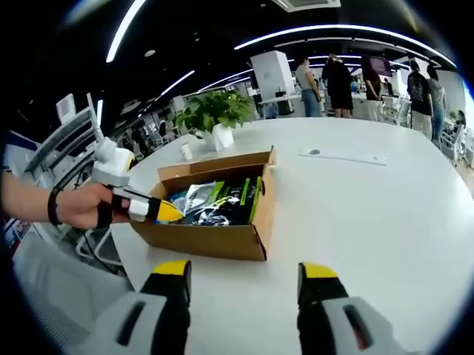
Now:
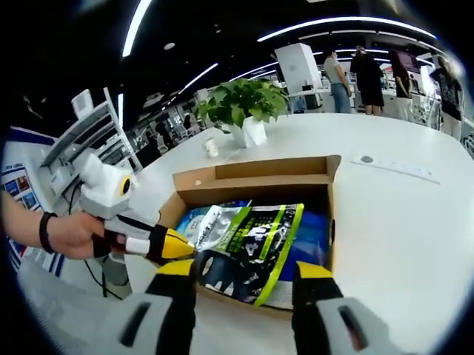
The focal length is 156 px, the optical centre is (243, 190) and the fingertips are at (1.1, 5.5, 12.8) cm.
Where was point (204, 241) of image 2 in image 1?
[190, 206]
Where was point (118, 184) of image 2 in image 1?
[126, 160]
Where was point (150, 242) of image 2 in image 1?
[149, 205]
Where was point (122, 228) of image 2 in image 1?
[127, 195]
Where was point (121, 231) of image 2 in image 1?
[127, 196]
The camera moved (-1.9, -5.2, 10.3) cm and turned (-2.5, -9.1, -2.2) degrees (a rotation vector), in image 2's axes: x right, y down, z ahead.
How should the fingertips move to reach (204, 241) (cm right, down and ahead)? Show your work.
Same point in image 1: (190, 206)
Lens distortion: small
Corrected for the turn = (190, 206) rotated by (2.5, 9.1, 2.2) degrees = (216, 197)
Disparity in y = 197 - 241 = -44 px
Pixels from centre = 197 - 190 = 7 px
Depth = (focal length × move down - pixels from centre × move ahead) / disparity = (156 × (-5.2) - 7 × 10.3) / (-44) = (-811.2 - 72.1) / (-44) = -883.3 / (-44) = 20.1 cm
Right of the camera ≈ -5.3 cm
Down from the camera ≈ 7.0 cm
From the fingertips = (right, down, depth) - fingertips = (-5.3, 7.0, 20.1) - (1.1, 5.5, 12.8) = (-6.4, 1.5, 7.3) cm
Between the fingers? no
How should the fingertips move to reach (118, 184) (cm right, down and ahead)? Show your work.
Same point in image 1: (126, 160)
Lens distortion: too large to triangulate
Estimated depth ≈ 15.0 cm
Right of the camera ≈ -15.9 cm
Down from the camera ≈ -0.7 cm
From the fingertips = (right, down, depth) - fingertips = (-15.9, -0.7, 15.0) - (1.1, 5.5, 12.8) = (-17.0, -6.2, 2.2) cm
Between the fingers? no
